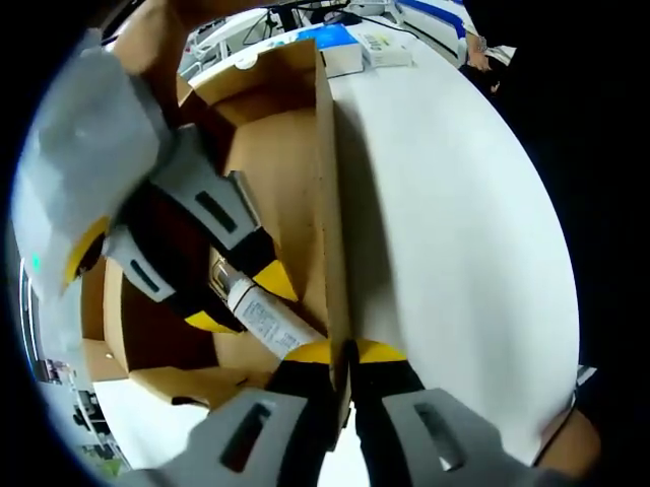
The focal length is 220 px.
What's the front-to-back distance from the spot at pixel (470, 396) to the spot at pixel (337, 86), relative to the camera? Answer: The gap is 11.0 centimeters.
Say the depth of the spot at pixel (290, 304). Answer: About 15.9 centimeters.
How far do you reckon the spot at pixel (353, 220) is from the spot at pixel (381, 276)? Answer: ~5.0 centimeters
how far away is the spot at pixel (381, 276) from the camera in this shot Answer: Somewhere near 15.8 centimeters.
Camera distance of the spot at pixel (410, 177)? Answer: 17.6 centimeters or so.
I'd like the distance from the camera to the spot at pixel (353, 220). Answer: I'd say 17.3 centimeters.
